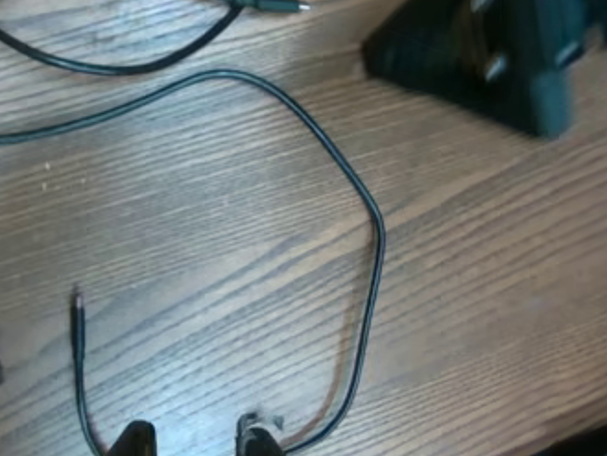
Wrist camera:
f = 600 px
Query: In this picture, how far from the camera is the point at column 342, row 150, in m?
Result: About 0.350 metres from the camera.
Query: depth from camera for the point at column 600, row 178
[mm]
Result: Estimated at 409 millimetres.
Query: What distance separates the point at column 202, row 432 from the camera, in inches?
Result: I'd estimate 14.0 inches.
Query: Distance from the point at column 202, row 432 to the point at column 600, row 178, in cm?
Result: Roughly 29.5 centimetres in a straight line.
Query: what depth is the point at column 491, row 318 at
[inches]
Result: Looks like 15.9 inches.
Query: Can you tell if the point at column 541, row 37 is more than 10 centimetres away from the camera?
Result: yes
